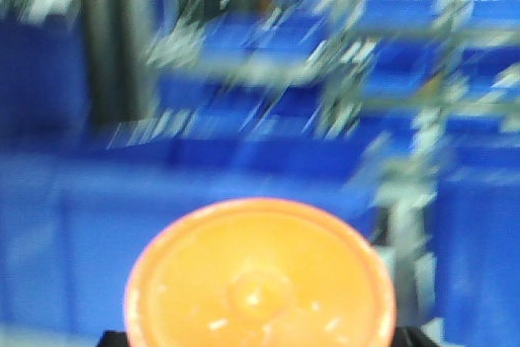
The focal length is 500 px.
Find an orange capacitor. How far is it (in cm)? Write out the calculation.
Pixel: (261, 314)
Edge pixels: (127, 341), (392, 341)
Size in the image = 392 - 127 = 265 px
Actual size ≈ 4.3 cm
Distance = focal length · actual size / size in the image = 500 · 4.3 / 265 = 8.1 cm
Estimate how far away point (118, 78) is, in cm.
85.2
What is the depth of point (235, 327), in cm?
8.2
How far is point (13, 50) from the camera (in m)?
0.725
